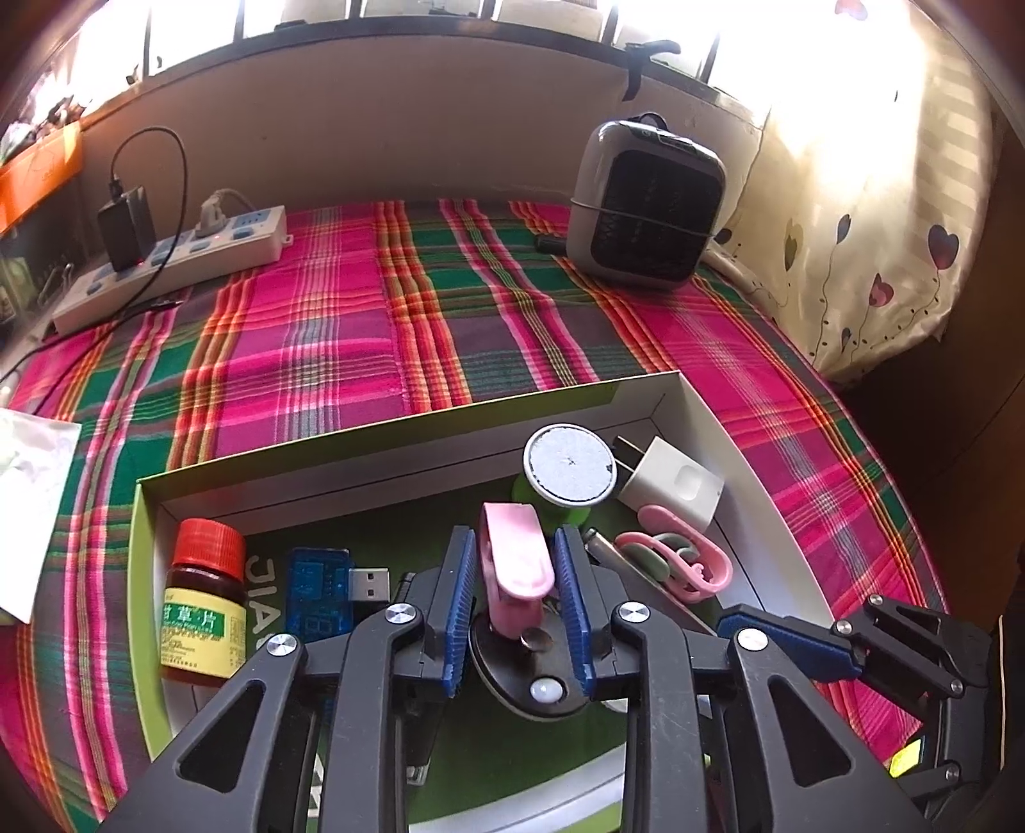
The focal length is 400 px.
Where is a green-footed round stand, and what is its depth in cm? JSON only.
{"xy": [569, 465], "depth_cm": 13.8}
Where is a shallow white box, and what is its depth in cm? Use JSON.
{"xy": [760, 532], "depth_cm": 14.7}
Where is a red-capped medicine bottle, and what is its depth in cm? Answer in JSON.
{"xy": [205, 603], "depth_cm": 8.6}
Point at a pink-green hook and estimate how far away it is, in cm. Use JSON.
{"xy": [673, 558], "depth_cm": 13.7}
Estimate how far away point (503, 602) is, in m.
0.11
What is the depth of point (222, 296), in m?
0.22
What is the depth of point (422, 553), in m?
0.14
